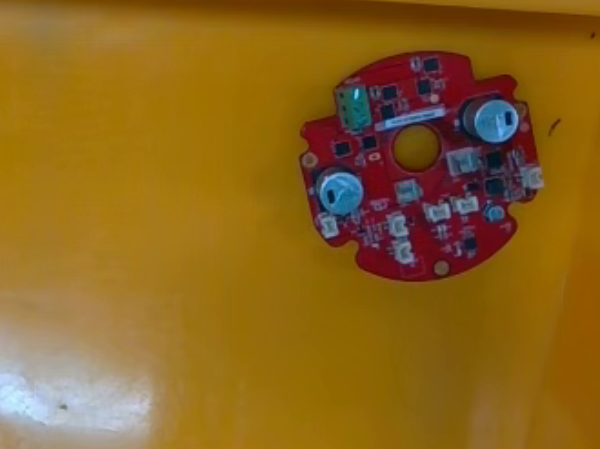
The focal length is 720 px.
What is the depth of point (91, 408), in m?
0.326
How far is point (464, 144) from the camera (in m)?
0.279
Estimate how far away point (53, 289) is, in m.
0.308
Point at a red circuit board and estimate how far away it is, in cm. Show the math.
Location: (460, 211)
Endpoints: (308, 191), (533, 141)
Size in the image = √((533 - 308)² + (191 - 141)²) = 230 px
Actual size ≈ 9.1 cm
Depth = focal length × actual size / size in the image = 720 × 9.1 / 230 = 28.5 cm
